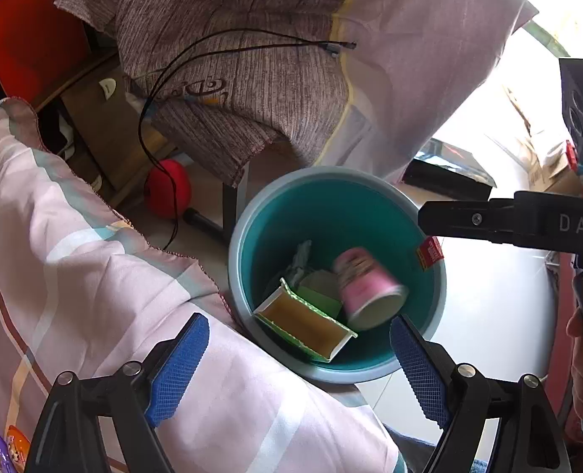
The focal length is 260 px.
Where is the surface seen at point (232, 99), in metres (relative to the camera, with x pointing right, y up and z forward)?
(-0.071, 0.166, 0.276)

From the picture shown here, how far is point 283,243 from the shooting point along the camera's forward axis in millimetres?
381

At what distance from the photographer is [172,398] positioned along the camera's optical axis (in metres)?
0.075

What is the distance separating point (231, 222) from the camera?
1.926 ft

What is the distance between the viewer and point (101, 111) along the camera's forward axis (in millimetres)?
377

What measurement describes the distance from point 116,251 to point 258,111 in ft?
0.719

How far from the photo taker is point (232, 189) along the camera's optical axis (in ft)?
1.668

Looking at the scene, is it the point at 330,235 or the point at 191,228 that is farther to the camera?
the point at 191,228

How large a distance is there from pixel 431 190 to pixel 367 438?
0.981 m

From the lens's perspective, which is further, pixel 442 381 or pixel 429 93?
pixel 429 93

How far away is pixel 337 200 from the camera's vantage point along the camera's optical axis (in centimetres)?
32.9

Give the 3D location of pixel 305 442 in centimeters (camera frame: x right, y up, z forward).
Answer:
(0.7, -12.2, 11.7)

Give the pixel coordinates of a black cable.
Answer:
(141, 125)

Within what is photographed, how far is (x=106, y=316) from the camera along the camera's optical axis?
0.120 meters

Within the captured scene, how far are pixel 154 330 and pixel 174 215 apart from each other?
592mm

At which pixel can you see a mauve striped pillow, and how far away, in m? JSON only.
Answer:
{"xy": [229, 69], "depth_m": 0.285}

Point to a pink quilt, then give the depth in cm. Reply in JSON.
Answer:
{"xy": [94, 270], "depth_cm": 12.7}

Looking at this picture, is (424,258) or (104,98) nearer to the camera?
(424,258)

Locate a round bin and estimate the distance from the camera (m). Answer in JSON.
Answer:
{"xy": [427, 308], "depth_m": 0.245}

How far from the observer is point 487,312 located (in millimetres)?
648

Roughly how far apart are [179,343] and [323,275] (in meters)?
0.285
